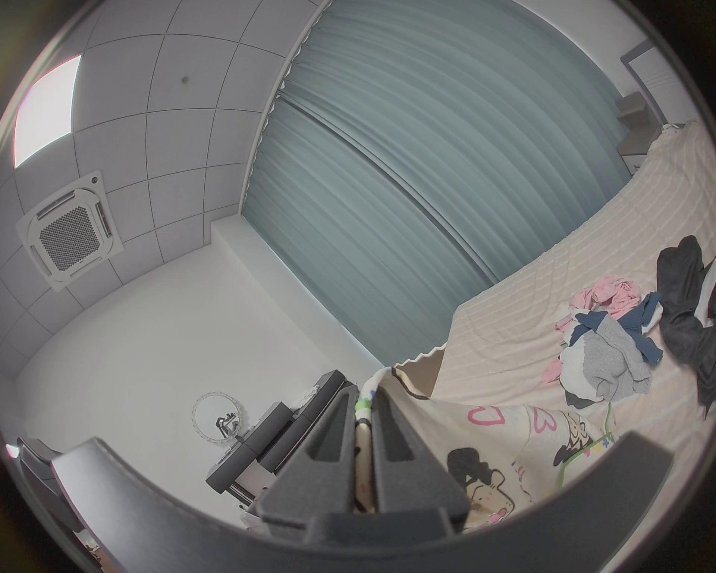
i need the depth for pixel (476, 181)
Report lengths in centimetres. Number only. 101.6
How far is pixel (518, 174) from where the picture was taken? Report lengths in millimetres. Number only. 861
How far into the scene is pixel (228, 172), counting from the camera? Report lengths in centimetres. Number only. 171.0
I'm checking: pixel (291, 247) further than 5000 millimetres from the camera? no
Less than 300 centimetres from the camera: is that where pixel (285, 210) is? yes
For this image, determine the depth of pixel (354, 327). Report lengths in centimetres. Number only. 220.9
